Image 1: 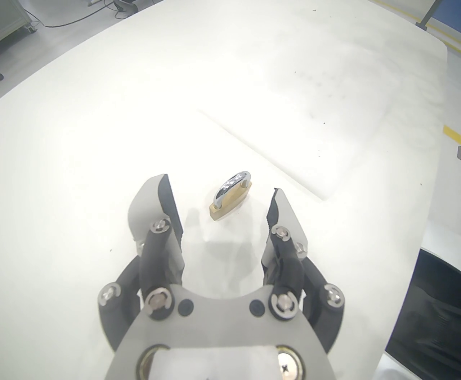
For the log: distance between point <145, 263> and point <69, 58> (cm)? Roughly 41.0 centimeters.
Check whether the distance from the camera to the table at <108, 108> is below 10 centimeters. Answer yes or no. No.
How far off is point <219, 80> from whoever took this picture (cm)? Roughly 25.1 centimeters.
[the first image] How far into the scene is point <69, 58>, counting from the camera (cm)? Roughly 27.6 centimeters.
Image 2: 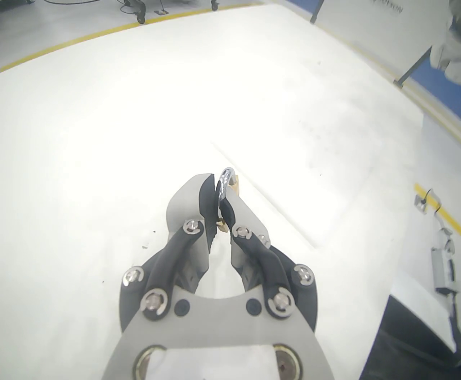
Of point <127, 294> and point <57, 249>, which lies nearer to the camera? Point <127, 294>.
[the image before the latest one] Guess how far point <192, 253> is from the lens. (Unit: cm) Roughly 16.4 centimeters.
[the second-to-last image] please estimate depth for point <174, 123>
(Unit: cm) Roughly 22.1 centimeters.
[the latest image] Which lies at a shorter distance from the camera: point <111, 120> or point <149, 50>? Point <111, 120>.
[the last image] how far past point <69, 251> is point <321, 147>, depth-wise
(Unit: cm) Roughly 12.8 centimeters.
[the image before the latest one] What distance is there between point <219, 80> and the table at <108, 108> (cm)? Roughly 16.2 centimeters.
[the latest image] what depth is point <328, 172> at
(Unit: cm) Roughly 26.0 centimeters.
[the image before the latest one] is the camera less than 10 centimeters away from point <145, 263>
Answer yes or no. Yes.
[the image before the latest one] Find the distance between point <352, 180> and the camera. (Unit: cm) Roughly 19.5 centimeters.
